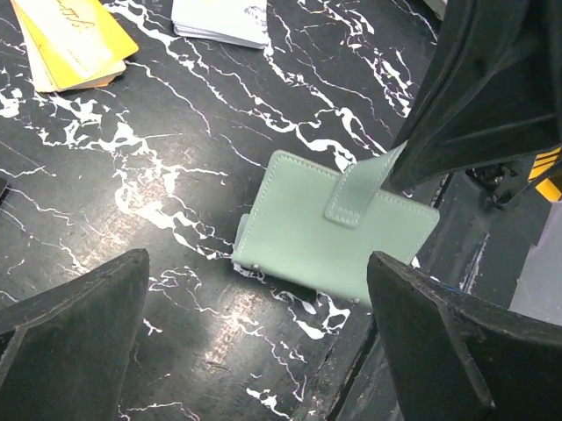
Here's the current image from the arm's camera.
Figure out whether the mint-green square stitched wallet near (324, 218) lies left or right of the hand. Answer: right
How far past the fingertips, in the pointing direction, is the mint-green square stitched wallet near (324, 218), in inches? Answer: 2.4 inches
